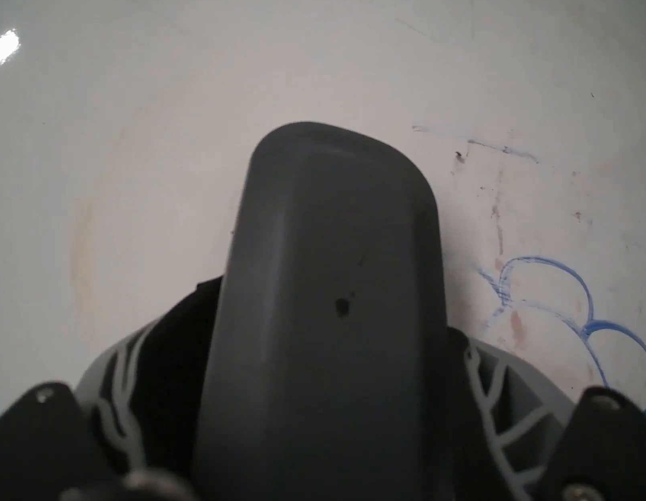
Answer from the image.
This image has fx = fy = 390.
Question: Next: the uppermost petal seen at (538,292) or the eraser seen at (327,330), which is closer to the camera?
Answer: the eraser

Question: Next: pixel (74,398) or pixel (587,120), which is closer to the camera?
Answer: pixel (74,398)

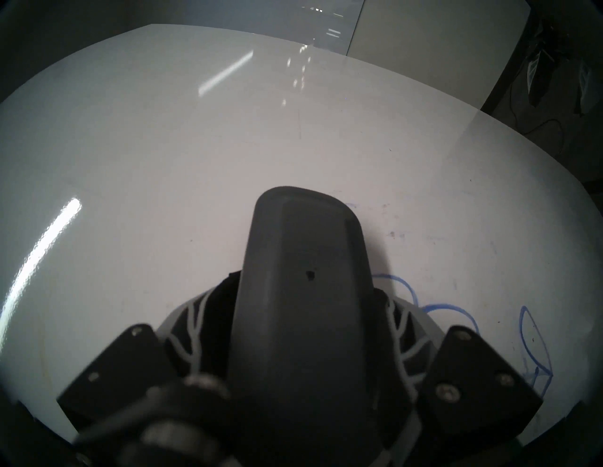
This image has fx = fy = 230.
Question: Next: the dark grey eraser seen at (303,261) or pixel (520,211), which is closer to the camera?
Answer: the dark grey eraser seen at (303,261)

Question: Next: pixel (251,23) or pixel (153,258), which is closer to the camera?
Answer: pixel (153,258)

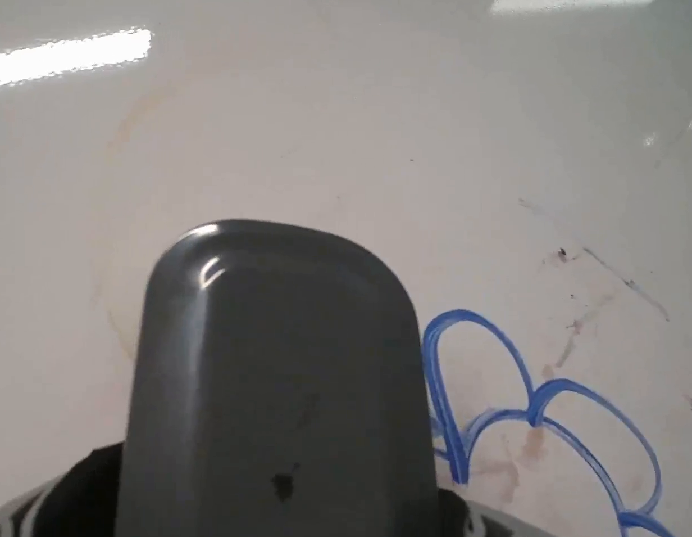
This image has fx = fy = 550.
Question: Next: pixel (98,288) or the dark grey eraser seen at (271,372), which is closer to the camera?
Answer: the dark grey eraser seen at (271,372)

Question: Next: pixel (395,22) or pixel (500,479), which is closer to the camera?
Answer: pixel (500,479)

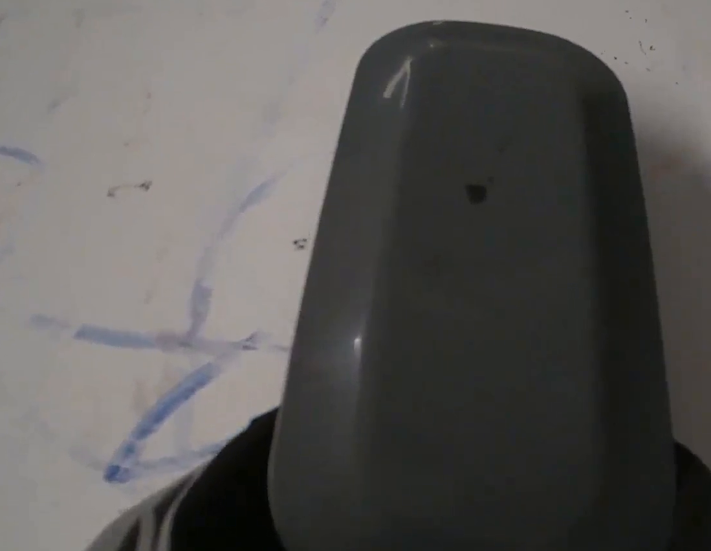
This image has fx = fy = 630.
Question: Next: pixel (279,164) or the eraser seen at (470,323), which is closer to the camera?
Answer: the eraser seen at (470,323)

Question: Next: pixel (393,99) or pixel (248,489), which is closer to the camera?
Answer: pixel (248,489)

